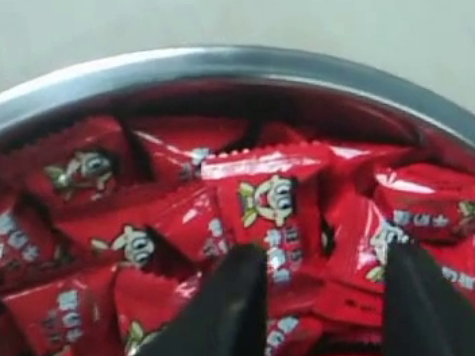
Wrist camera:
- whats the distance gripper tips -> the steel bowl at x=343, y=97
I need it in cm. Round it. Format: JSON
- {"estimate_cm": 6}
